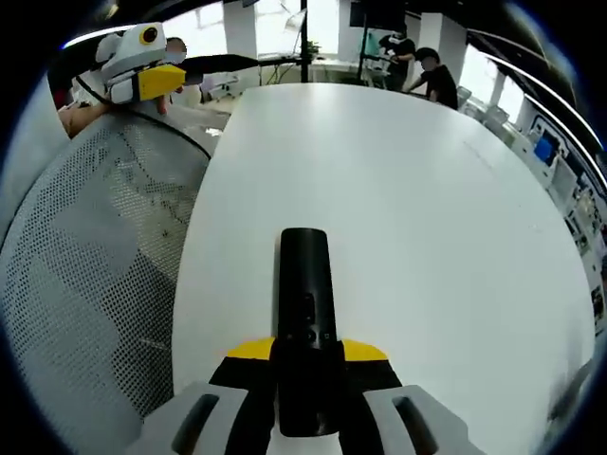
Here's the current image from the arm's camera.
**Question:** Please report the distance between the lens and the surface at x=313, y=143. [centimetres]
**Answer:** 27.0 centimetres

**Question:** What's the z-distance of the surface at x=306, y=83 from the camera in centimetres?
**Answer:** 56.0 centimetres

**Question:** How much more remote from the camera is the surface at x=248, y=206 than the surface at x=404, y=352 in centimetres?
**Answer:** 7.9 centimetres

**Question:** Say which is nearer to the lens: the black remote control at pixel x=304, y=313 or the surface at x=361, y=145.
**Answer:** the black remote control at pixel x=304, y=313

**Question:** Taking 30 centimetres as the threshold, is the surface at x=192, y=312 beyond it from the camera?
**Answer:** no

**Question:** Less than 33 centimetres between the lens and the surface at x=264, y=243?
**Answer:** yes

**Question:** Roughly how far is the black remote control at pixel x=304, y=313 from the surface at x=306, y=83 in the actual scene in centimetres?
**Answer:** 76.3 centimetres

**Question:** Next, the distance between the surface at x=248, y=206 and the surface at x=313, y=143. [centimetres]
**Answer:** 15.0 centimetres

